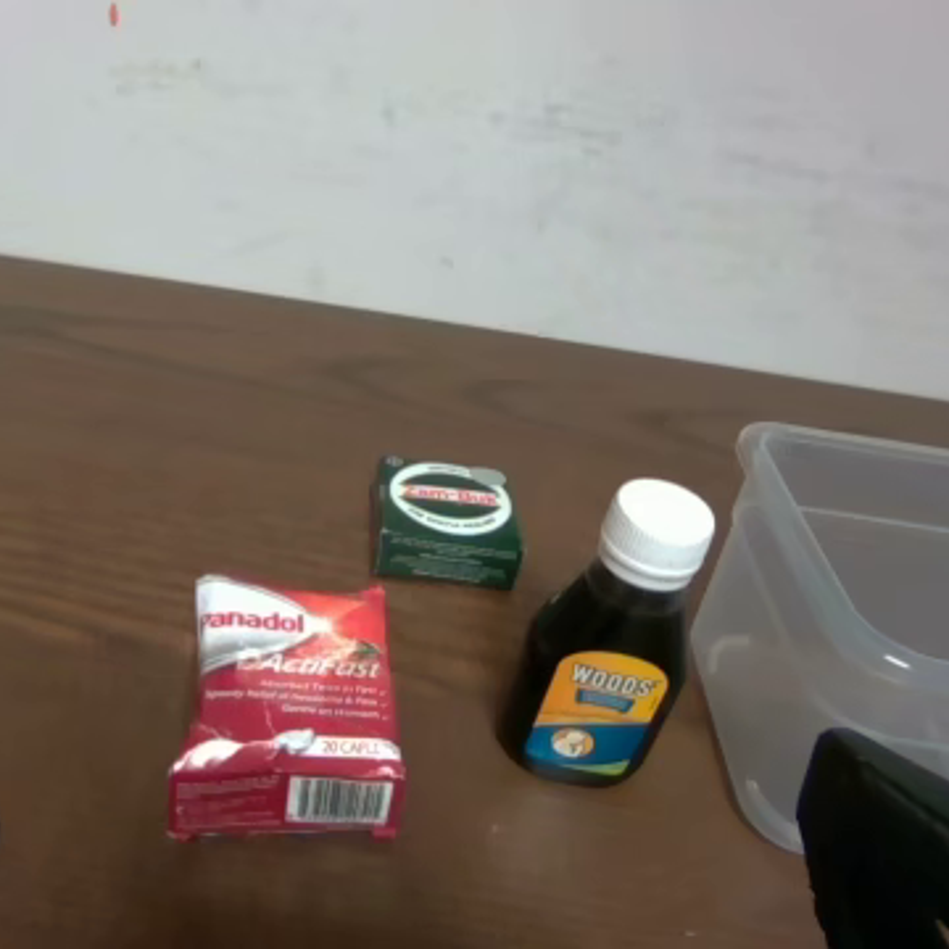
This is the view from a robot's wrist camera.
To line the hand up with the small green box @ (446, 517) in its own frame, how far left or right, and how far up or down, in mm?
right 31 millimeters, down 109 millimeters
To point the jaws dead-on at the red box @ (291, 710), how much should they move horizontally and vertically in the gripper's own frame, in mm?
left 25 millimeters, down 106 millimeters
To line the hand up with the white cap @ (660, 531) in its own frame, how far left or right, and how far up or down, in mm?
right 80 millimeters, down 47 millimeters
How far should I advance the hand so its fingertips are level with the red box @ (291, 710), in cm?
13.1 centimeters
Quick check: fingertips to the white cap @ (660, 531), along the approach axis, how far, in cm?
13.7 centimeters
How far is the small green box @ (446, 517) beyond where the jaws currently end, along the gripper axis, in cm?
25.7 centimeters
